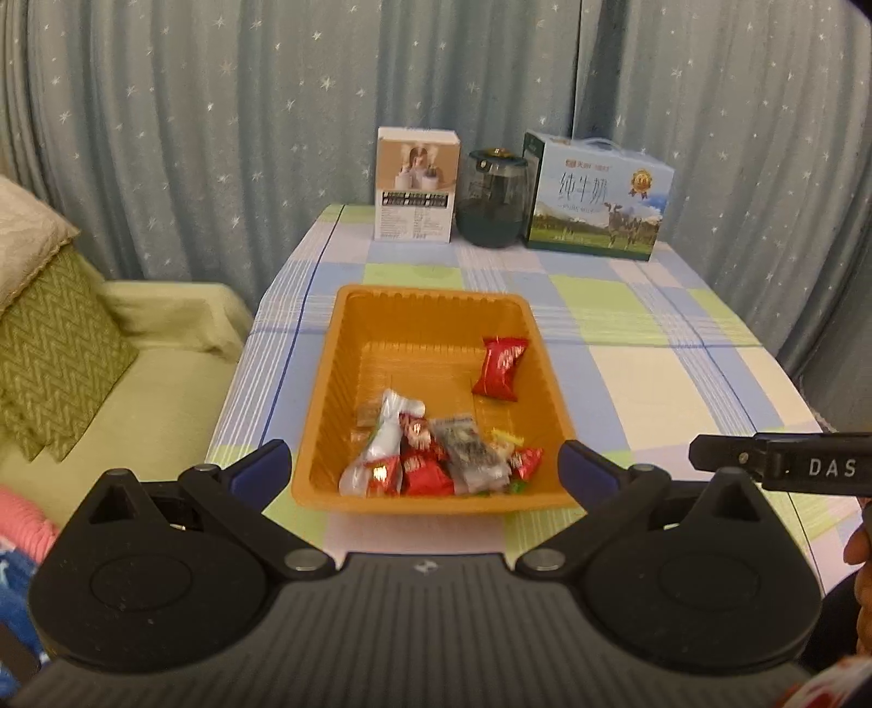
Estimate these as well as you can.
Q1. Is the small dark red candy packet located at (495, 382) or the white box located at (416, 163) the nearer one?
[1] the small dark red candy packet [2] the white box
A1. [1]

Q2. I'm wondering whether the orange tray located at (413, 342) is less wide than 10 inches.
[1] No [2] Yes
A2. [2]

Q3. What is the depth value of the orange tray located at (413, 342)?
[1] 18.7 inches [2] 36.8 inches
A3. [1]

